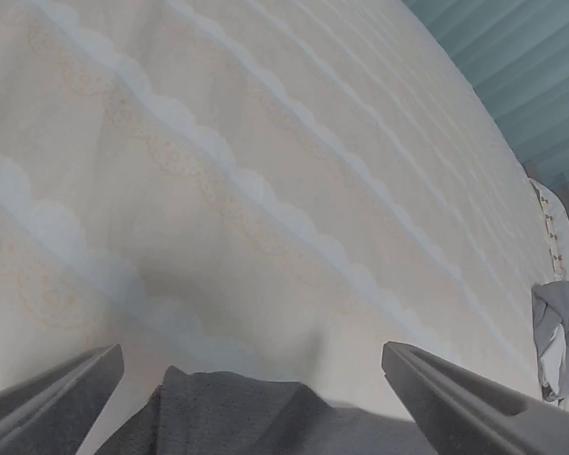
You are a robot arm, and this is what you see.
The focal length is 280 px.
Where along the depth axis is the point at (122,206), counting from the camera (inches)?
About 4.0 inches
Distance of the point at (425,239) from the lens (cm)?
About 23.6 centimetres
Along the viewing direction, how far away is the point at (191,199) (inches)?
About 4.8 inches
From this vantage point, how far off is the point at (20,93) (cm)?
About 8.2 centimetres
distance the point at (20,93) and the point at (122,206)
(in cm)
About 7.0 centimetres
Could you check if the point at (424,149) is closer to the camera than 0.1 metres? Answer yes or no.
No
